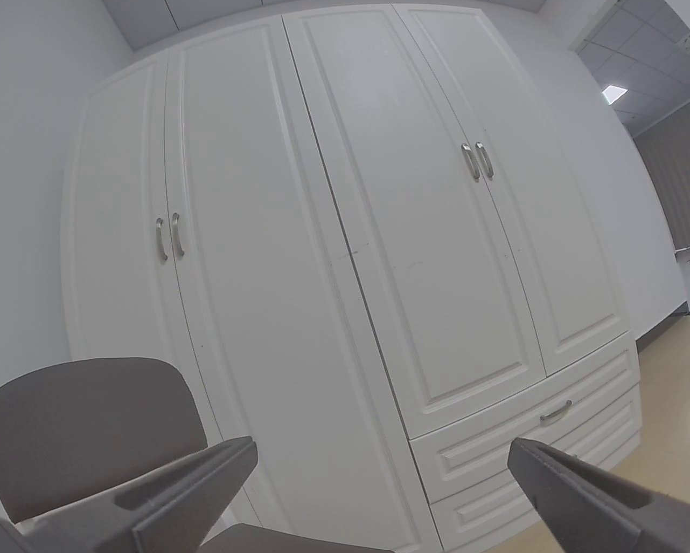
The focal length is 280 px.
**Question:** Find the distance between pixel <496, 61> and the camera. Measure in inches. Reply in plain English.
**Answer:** Estimated at 30.0 in.

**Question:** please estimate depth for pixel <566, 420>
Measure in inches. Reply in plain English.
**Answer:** Somewhere near 21.5 in.

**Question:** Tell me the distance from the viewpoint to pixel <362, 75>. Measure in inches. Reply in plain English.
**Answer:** 28.4 in or so.

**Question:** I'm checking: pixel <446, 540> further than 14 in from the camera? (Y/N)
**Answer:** Y

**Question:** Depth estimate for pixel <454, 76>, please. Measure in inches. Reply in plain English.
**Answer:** 28.9 in.

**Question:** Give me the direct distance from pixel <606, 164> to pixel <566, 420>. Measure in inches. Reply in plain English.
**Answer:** About 74.4 in, straight-line.

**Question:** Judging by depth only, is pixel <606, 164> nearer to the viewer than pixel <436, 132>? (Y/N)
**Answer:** N

